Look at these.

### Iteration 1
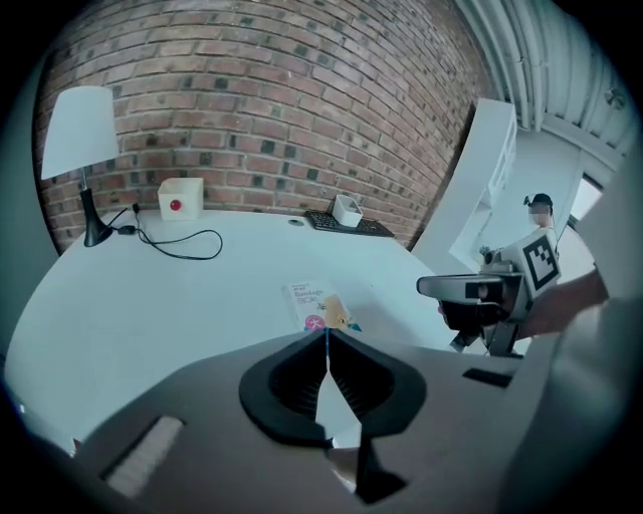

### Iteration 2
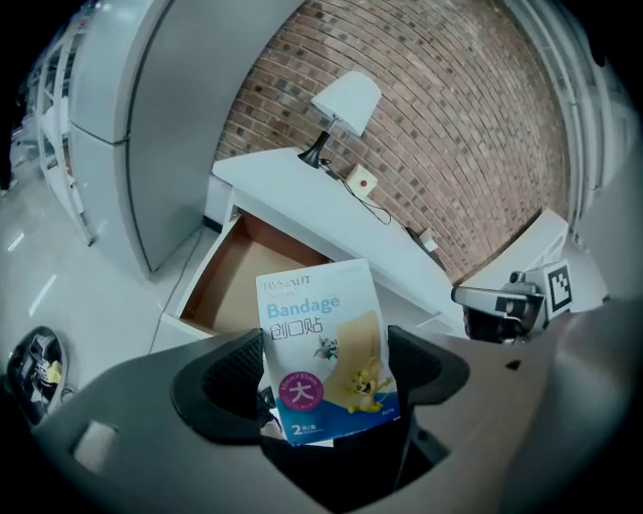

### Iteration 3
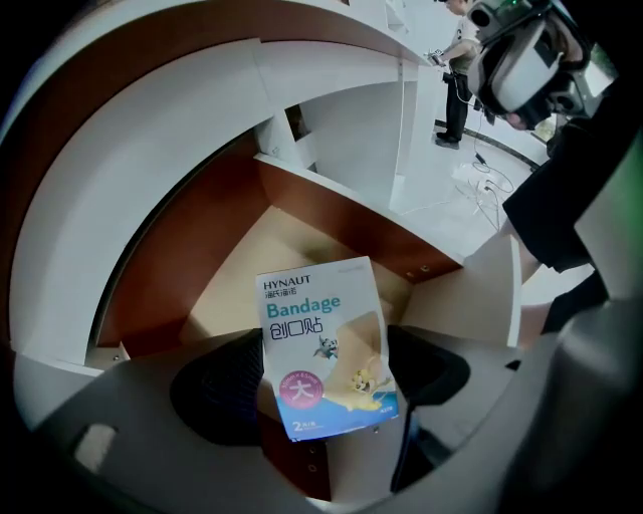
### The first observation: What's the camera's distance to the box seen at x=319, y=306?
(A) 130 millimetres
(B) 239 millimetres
B

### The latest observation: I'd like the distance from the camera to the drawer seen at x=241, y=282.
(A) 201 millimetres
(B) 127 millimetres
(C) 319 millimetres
A

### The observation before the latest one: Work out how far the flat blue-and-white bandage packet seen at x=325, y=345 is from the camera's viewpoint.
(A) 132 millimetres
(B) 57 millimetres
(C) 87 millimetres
C

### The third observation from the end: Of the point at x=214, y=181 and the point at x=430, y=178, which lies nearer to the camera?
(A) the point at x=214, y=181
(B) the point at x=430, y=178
A

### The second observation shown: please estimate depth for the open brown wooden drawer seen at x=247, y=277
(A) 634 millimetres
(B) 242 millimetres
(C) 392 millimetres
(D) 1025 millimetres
C

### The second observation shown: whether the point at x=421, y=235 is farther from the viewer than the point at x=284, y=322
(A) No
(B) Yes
B

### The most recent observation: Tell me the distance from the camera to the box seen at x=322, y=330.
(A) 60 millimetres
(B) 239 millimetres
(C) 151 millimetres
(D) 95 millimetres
D

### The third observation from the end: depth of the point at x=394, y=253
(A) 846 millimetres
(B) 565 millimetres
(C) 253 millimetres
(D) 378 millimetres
B

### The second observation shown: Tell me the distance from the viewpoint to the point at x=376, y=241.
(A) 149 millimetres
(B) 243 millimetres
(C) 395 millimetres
C

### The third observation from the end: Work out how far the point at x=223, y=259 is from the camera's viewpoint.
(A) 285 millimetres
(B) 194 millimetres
A

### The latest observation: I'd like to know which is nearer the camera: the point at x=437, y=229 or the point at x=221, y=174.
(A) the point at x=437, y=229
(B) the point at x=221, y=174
B

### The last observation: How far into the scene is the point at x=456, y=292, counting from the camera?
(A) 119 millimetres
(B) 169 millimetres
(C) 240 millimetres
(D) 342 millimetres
A

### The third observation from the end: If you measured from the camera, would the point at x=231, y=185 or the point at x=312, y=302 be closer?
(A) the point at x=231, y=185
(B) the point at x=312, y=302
B

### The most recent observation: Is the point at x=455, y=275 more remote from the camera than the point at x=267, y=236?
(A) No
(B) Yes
A

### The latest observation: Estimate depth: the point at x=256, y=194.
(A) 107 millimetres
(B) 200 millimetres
B

